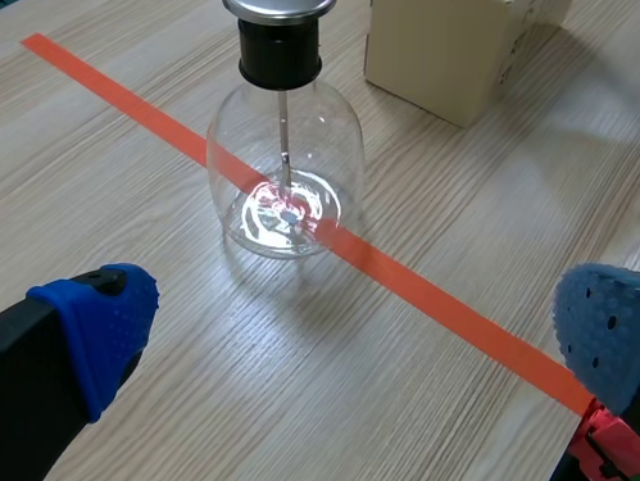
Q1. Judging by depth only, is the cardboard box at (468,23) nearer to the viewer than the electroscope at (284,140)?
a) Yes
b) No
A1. b

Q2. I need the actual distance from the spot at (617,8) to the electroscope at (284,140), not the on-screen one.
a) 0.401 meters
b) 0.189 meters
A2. a

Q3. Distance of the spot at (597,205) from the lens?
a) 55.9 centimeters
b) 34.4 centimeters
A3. b

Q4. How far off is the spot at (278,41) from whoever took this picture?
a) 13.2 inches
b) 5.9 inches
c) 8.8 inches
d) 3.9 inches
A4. c

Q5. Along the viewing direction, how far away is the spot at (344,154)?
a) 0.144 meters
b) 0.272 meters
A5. b

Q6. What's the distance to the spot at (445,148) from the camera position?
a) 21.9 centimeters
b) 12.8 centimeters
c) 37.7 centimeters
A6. c

